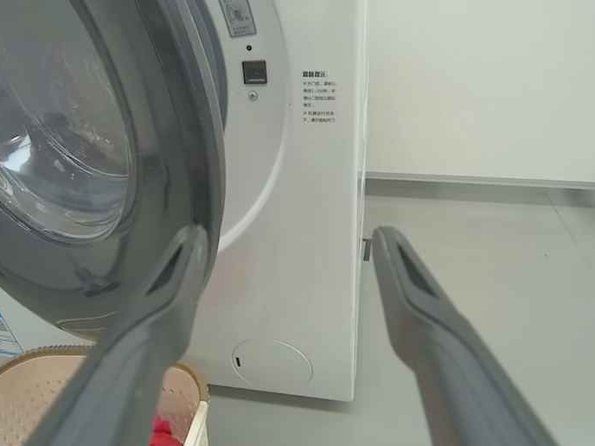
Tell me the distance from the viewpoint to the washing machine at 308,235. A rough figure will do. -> The camera is 0.42 meters from the washing machine at 308,235.
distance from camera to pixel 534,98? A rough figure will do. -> Estimated at 0.86 meters.
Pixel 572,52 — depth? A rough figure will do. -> Somewhere near 0.79 meters.
